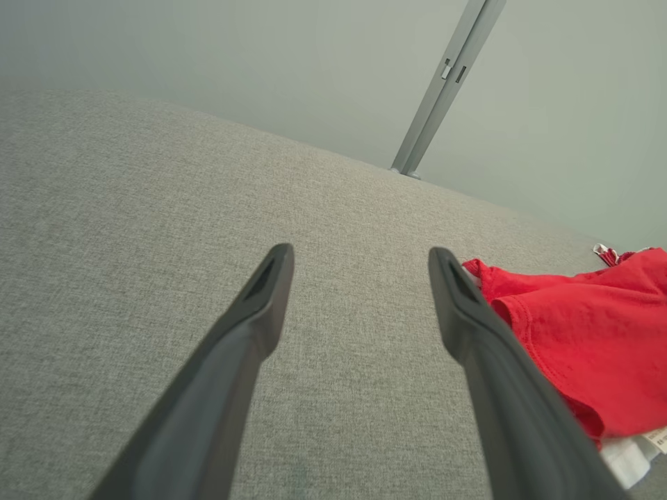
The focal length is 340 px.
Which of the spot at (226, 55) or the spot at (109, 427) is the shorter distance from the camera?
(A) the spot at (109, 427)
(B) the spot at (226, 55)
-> A
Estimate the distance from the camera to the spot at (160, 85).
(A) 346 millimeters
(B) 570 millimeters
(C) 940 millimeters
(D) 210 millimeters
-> B
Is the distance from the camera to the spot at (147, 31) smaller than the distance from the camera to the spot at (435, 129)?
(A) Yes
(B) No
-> A
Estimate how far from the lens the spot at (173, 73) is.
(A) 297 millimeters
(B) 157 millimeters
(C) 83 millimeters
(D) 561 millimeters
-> D
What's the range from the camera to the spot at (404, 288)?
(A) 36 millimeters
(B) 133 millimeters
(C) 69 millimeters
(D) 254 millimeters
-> D
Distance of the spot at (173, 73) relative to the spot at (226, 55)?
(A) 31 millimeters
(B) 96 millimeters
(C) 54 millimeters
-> B
